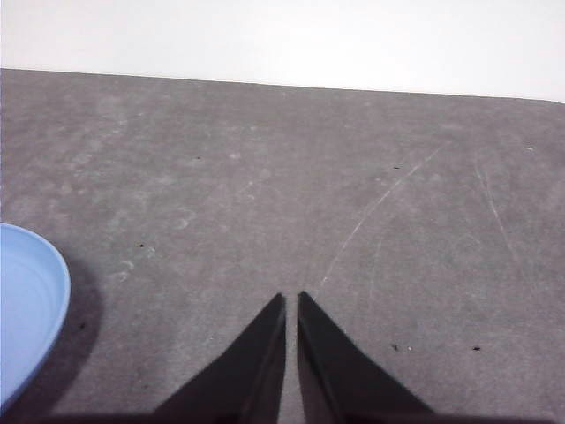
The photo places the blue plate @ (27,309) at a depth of 9.9 inches.
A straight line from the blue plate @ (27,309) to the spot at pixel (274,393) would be 8.9 inches long.
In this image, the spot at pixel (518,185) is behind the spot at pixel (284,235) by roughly 4.0 inches.
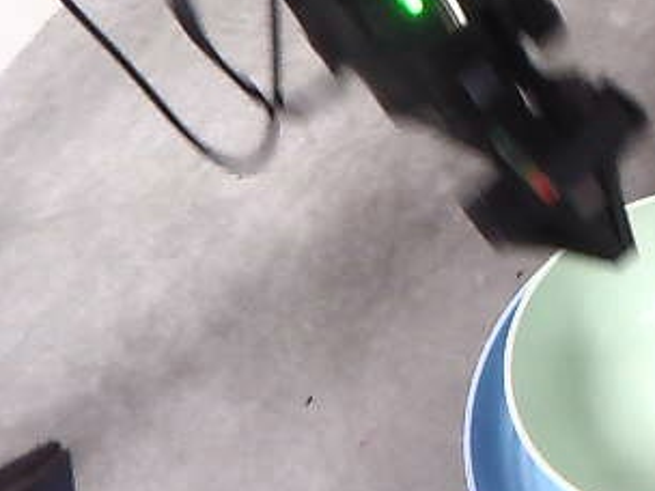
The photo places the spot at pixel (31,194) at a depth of 28.0 inches.
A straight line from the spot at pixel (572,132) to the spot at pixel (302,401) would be 9.7 inches long.
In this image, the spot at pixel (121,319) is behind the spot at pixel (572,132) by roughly 12.0 inches.
